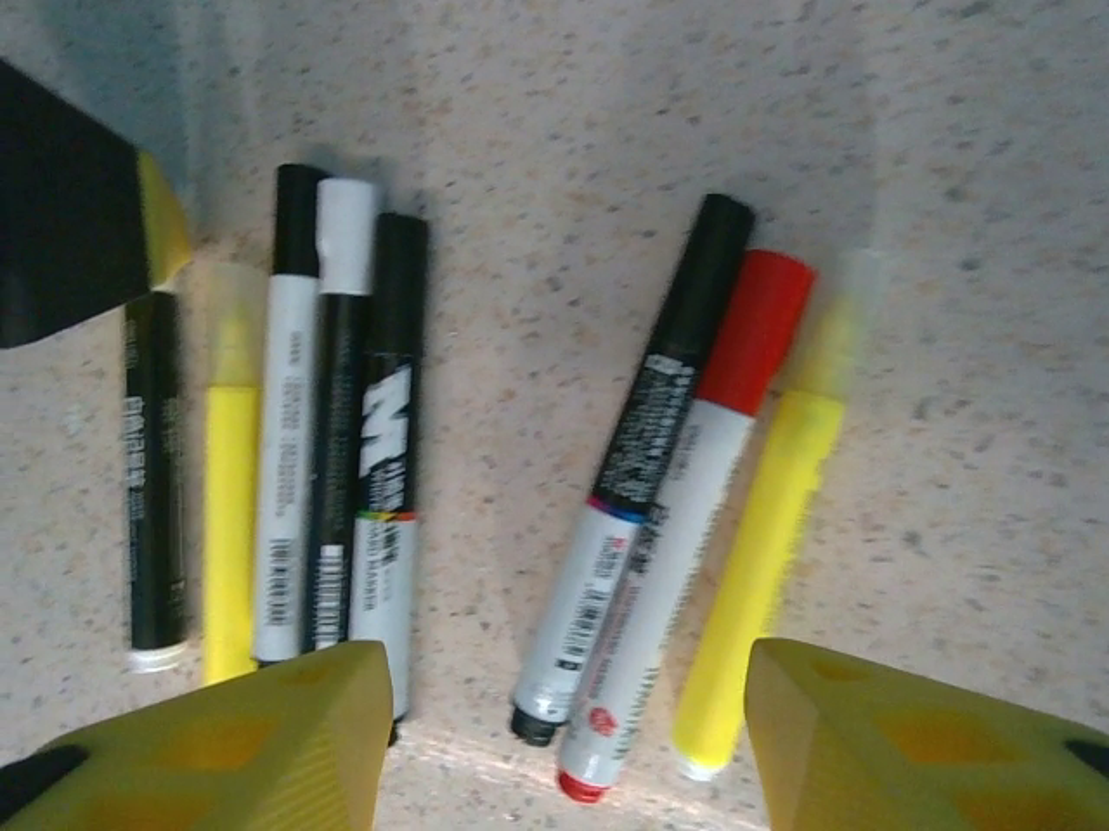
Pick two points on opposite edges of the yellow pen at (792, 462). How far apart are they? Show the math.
Actual span: about 13.3 cm
Opposite edges: (691, 778), (860, 251)
Apparent span = sqrt((860 - 691)^2 + (778 - 251)^2) = 553 px
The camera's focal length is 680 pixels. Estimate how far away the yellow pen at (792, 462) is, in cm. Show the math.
Distance = focal length * actual span / apparent span = 680 * 13.3 / 553 = 16.4 cm
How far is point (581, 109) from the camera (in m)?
0.18
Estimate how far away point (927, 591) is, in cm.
16.5
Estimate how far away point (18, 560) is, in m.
0.23
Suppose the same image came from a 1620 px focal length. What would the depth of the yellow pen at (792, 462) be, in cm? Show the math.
Distance = focal length * actual span / apparent span = 1620 * 13.3 / 553 = 39.0 cm
